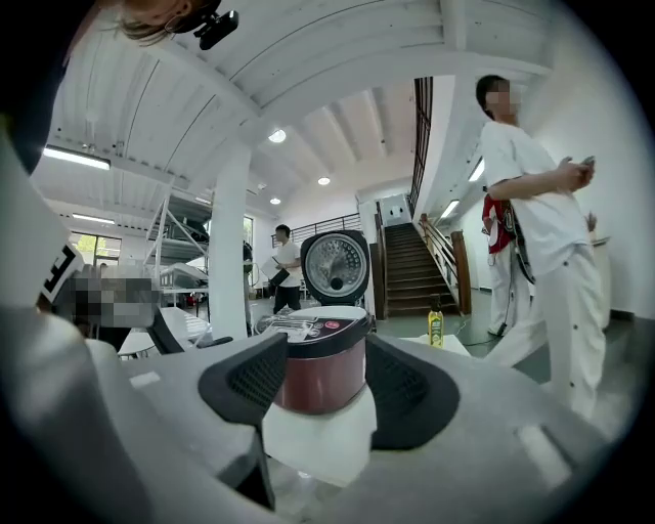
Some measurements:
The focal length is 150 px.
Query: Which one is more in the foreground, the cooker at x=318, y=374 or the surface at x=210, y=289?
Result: The cooker at x=318, y=374
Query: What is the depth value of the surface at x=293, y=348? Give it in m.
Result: 0.210 m
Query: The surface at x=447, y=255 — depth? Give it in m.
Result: 2.460 m
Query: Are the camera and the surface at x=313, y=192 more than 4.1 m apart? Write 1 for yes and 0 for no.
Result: 1
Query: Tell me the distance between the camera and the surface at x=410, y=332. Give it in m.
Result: 1.704 m
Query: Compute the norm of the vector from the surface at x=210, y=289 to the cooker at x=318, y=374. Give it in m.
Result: 1.389 m
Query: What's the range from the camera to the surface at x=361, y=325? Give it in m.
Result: 0.283 m
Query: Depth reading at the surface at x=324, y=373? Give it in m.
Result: 0.218 m
